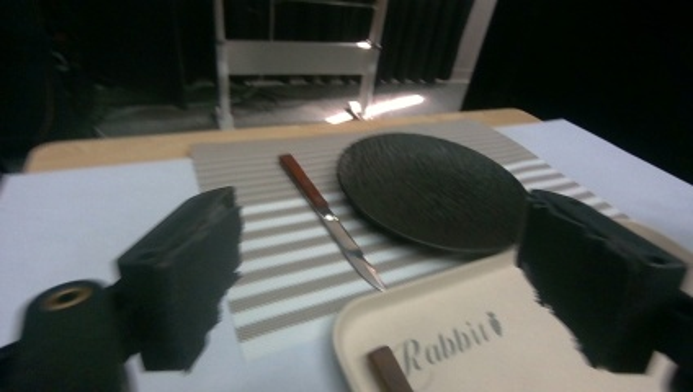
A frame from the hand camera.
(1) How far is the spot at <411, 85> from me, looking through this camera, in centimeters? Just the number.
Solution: 262.0
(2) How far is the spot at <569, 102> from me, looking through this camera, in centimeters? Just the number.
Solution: 121.6
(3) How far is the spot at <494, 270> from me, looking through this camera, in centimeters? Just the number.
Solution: 30.7
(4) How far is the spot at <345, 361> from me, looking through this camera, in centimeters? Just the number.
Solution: 21.9
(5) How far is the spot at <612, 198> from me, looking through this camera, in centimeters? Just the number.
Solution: 44.6
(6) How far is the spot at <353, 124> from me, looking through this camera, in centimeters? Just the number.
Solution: 55.5
